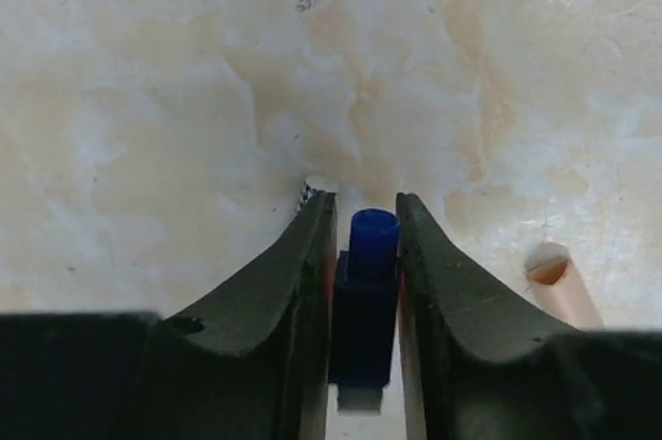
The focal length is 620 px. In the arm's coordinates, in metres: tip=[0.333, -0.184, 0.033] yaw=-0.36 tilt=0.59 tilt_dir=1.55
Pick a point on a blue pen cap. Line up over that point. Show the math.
Blue pen cap: at (370, 282)
Spot straight below the gripper: (383, 176)
Gap right in the image ≈ 0.009 m (measured in the arm's xy plane; from this camera angle, the point appears left of the landing spot)
Gap up in the image ≈ 0.004 m
Image right, in the arm's axes = (cos(yaw), sin(yaw)) = (cos(-0.36), sin(-0.36)) = (0.936, -0.352)
Image up, in the arm's axes = (-sin(yaw), cos(yaw)) = (0.352, 0.936)
Move = gap right * image right + gap up * image up = 0.009 * (0.936, -0.352) + 0.004 * (0.352, 0.936) = (0.010, 0.001) m
New position = tip + move = (0.333, -0.184) + (0.010, 0.001) = (0.343, -0.183) m
Length of the move = sqrt(0.010^2 + 0.001^2) = 0.010 m
Lined up to begin with (within 0.02 m)? 0.010 < 0.02, so yes
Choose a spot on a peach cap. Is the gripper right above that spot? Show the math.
Peach cap: at (559, 282)
Spot straight below the gripper: (383, 176)
Gap right in the image ≈ 0.048 m
Gap up in the image ≈ -0.022 m
Image right, in the arm's axes = (cos(yaw), sin(yaw)) = (cos(-0.36), sin(-0.36)) = (0.936, -0.352)
Image up, in the arm's axes = (-sin(yaw), cos(yaw)) = (0.352, 0.936)
Move = gap right * image right + gap up * image up = 0.048 * (0.936, -0.352) + (-0.022) * (0.352, 0.936) = (0.037, -0.037) m
New position = tip + move = (0.333, -0.184) + (0.037, -0.037) = (0.370, -0.221) m
Length of the move = sqrt(0.037^2 + (-0.037)^2) = 0.052 m
Lined up (within 0.02 m)? 0.052 >= 0.02, so no
